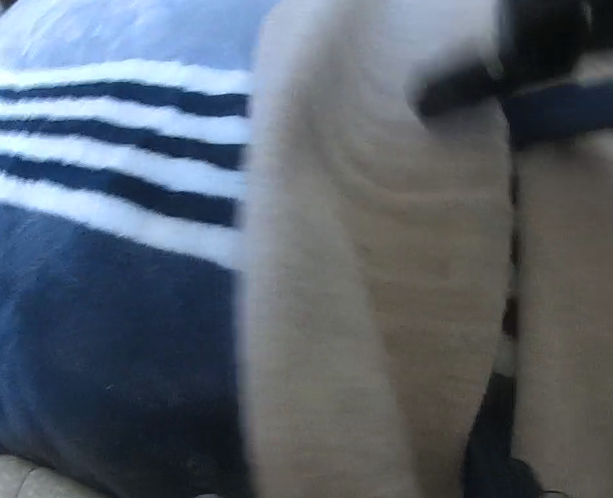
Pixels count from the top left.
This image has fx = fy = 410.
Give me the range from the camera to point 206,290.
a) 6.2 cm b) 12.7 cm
b
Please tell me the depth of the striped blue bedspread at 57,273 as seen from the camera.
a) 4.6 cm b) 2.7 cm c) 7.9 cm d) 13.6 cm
d
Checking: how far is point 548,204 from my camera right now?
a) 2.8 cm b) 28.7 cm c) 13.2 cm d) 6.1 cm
c
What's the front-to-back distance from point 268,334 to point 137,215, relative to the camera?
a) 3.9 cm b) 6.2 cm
b
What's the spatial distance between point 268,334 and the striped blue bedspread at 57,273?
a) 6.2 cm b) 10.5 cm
b
